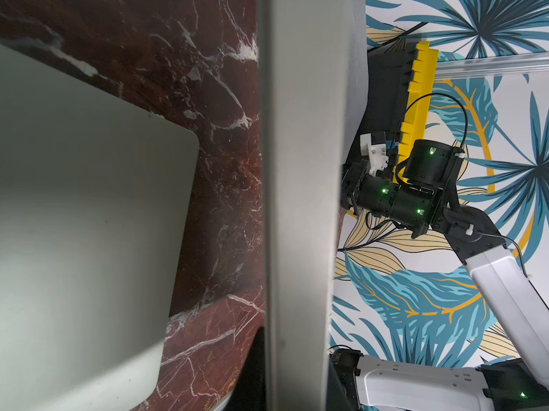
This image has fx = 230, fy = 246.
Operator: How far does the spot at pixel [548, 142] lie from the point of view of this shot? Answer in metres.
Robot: It's about 0.55 m away.
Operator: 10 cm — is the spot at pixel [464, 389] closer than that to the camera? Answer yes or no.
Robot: No
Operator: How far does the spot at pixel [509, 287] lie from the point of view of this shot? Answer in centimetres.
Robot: I'd estimate 29 cm.
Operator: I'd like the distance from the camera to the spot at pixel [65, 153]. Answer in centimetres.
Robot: Estimated at 13 cm.
